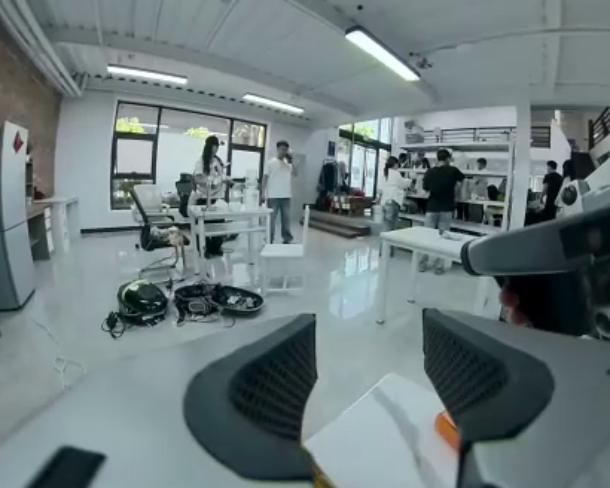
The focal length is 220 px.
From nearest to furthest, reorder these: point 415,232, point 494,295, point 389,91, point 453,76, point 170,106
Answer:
point 415,232 → point 494,295 → point 453,76 → point 389,91 → point 170,106

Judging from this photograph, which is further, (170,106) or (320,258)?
(170,106)

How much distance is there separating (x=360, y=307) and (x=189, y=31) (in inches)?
142.26

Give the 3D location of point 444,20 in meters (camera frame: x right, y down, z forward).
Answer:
(1.179, -2.090, 1.176)

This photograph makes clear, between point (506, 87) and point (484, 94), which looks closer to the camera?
point (506, 87)

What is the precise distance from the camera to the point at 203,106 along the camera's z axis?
4108 millimetres

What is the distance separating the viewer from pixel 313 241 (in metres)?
4.151

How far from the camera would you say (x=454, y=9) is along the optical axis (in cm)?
100.2

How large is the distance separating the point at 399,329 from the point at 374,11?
2.884 m

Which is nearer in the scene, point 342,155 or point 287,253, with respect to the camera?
point 287,253

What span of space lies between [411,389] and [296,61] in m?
3.629

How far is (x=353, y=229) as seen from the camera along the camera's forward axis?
15.078ft

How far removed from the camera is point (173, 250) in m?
3.306

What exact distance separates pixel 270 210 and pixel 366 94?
286.0cm

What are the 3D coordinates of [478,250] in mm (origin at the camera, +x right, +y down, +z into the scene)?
(108, 8, 116)

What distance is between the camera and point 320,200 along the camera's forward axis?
5723 mm

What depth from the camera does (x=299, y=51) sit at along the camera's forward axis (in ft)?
7.540

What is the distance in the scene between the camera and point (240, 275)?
2.672 meters

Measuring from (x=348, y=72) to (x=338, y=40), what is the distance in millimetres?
785

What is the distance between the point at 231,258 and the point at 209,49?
9.357ft

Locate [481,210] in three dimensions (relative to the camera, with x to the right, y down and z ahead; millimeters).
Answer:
(3455, -562, 3526)

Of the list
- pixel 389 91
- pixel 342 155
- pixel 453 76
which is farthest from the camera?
pixel 342 155

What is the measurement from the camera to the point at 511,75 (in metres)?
1.573
